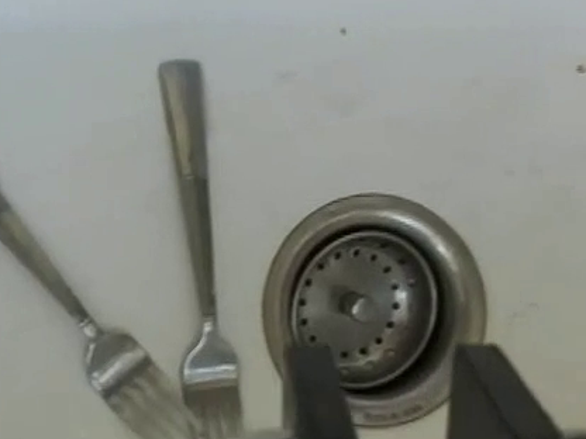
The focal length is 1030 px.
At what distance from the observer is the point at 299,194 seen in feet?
1.647

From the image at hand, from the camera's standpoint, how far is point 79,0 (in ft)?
1.572

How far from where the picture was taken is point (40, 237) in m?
0.462

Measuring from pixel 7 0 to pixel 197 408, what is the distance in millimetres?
206

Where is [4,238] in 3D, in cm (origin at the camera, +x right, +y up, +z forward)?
(-12.9, -0.8, 45.5)

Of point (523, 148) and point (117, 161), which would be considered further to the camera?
point (523, 148)

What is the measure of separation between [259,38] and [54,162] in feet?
0.380

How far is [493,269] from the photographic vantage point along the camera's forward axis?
0.522 metres

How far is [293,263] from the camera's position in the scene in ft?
1.644

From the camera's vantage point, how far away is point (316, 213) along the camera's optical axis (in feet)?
1.660

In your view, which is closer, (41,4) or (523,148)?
(41,4)

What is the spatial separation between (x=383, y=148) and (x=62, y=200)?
15.9 centimetres

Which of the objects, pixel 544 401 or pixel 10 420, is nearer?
pixel 10 420

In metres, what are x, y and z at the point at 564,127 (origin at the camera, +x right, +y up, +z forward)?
(0.135, 0.045, 0.537)

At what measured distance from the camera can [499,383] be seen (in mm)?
154

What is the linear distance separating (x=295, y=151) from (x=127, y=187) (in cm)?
8.4

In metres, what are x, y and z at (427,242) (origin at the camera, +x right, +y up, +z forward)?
(0.066, -0.012, 0.521)

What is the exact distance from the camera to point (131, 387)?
46.2 centimetres

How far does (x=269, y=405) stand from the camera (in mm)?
485

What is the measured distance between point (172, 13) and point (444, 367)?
21.6 centimetres

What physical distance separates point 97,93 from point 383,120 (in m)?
0.140
